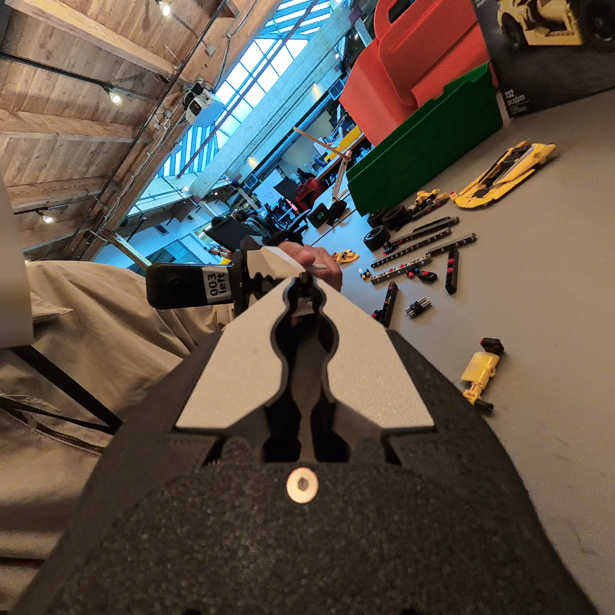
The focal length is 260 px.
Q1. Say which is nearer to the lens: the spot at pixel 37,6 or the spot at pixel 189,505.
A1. spot at pixel 189,505

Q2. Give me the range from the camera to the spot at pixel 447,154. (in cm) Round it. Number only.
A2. 49

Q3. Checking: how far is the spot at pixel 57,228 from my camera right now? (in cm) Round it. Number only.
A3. 454

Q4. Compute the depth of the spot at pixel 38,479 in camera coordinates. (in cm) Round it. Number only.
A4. 27

